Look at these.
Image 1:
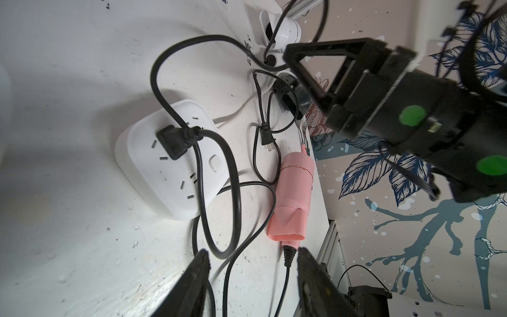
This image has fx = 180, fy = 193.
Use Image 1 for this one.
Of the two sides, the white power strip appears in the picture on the left.
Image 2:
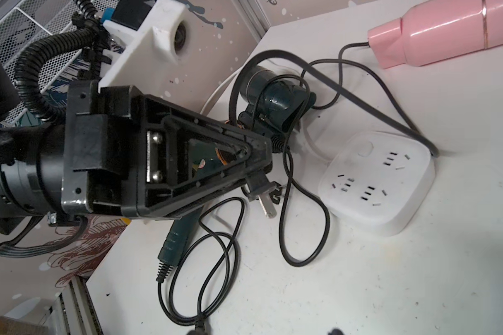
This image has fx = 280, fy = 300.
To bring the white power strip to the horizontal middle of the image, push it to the left.
